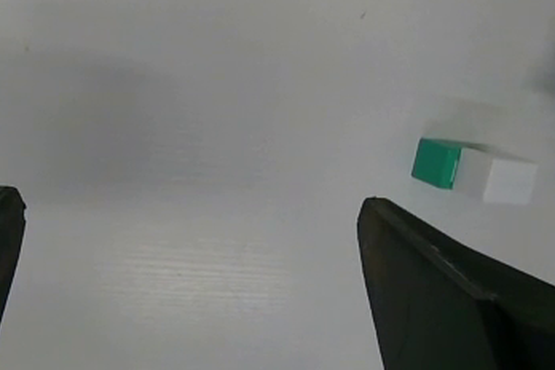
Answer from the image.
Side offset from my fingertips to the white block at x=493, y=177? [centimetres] Right: 18.8 cm
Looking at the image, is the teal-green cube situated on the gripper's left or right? Right
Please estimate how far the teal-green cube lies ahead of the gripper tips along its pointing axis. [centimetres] Around 18.5 cm
